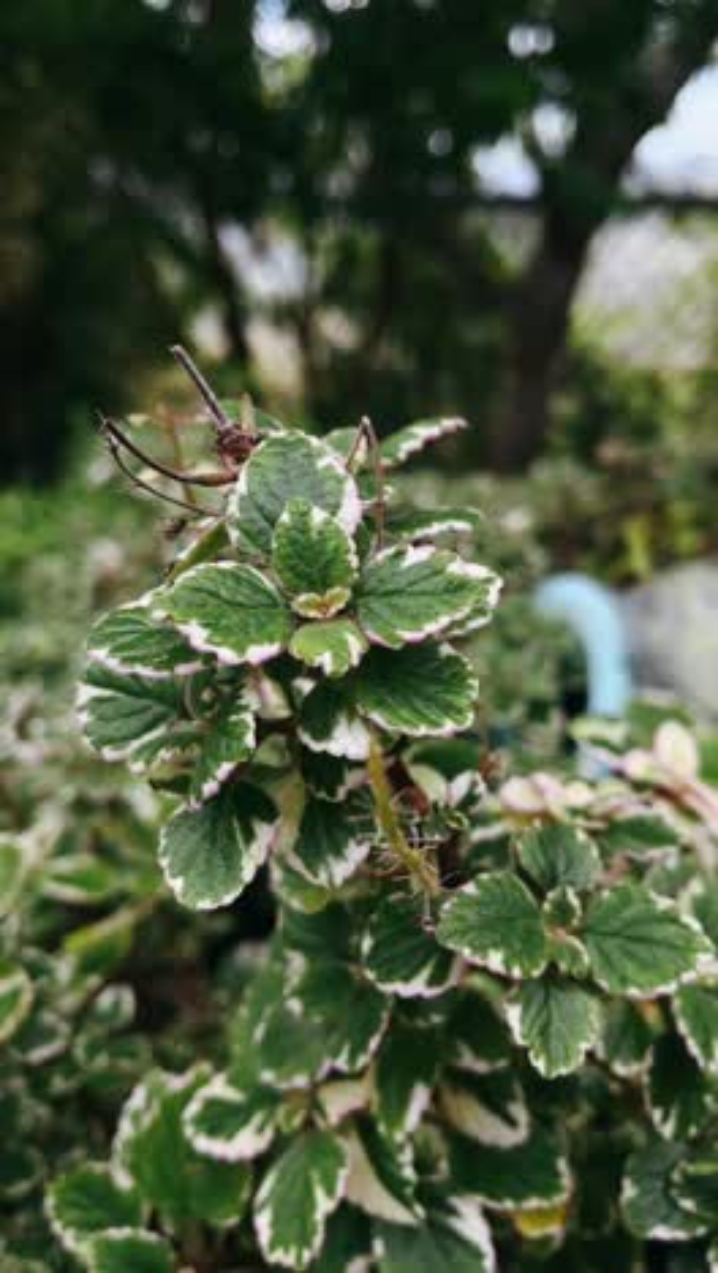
In the real world, how wide is the blue hose at (594, 637)? Report lengths in meters. Just the number.

0.04

